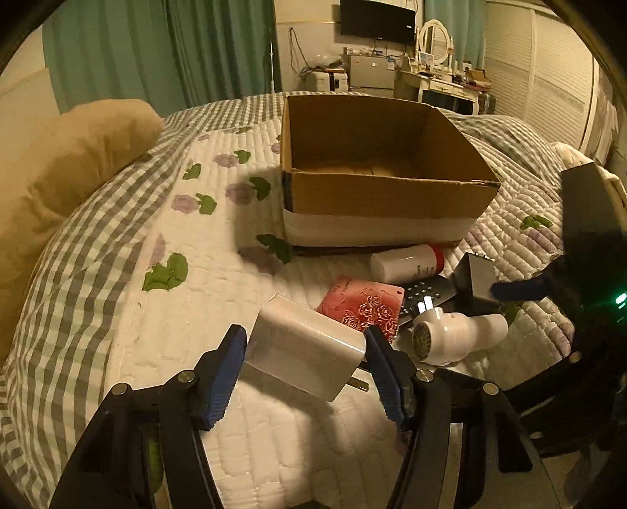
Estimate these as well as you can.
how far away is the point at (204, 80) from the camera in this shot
around 160.3 centimeters
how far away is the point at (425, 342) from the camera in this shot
around 16.8 centimeters
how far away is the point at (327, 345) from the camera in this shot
around 10.3 centimeters
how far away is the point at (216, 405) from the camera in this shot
around 6.9 centimeters
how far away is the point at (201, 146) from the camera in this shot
around 37.0 centimeters
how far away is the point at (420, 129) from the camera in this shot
around 30.1 centimeters
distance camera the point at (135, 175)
around 20.8 centimeters
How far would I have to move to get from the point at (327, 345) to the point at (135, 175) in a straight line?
around 26.4 centimeters
